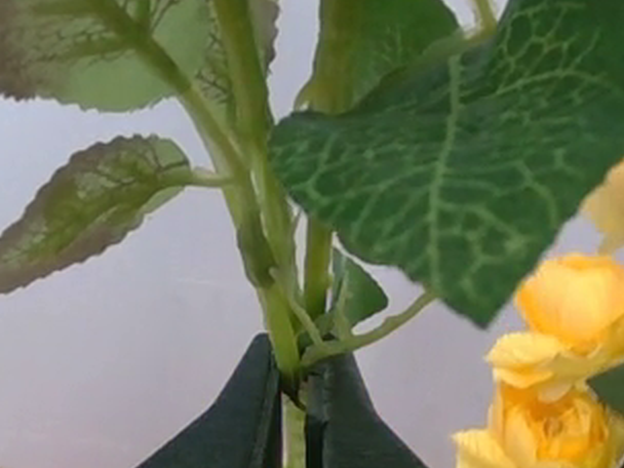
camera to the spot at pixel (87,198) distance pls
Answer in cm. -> Maybe 12.4 centimetres.
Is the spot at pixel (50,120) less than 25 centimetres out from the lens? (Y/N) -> N.
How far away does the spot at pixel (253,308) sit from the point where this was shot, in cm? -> Depth: 52.1 centimetres.
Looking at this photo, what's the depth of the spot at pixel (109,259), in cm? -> Roughly 50.5 centimetres.
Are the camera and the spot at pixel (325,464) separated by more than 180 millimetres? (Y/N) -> N.
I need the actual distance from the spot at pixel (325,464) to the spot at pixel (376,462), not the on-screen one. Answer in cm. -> Looks like 0.5 centimetres.
